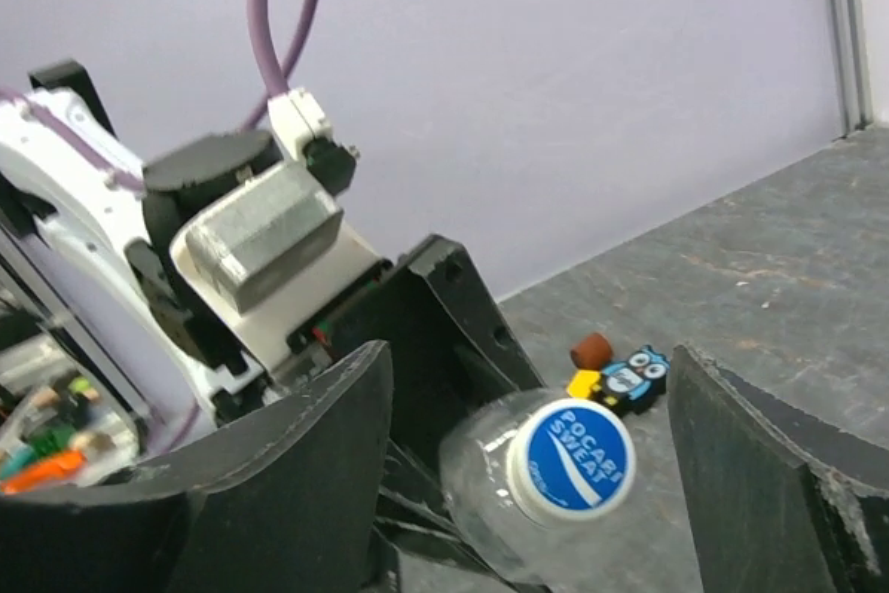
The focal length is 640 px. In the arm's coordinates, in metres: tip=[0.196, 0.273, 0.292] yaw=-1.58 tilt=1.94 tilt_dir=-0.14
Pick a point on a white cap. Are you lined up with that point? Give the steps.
White cap: pixel (573, 452)
Spot straight below the gripper: (552, 408)
Gap right in the image ≈ 0.002 m
Gap up in the image ≈ -0.008 m
Image right, in the arm's axes = (cos(yaw), sin(yaw)) = (cos(-1.58), sin(-1.58)) = (-0.009, -1.000)
Image up, in the arm's axes = (-sin(yaw), cos(yaw)) = (1.000, -0.009)
Move = gap right · image right + gap up · image up = 0.002 · (-0.009, -1.000) + (-0.008) · (1.000, -0.009) = (-0.008, -0.002) m
Target = tip + move = (0.196, 0.273) + (-0.008, -0.002) = (0.188, 0.271) m
Distance to move = √((-0.008)² + (-0.002)²) = 0.008 m
Lined up (within 0.02 m)? 0.008 < 0.02, so yes
